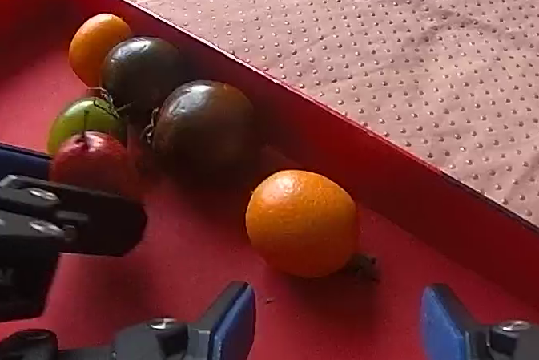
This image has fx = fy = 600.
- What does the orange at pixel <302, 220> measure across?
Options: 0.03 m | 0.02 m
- 0.03 m
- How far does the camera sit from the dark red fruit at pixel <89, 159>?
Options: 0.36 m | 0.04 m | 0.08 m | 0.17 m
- 0.17 m
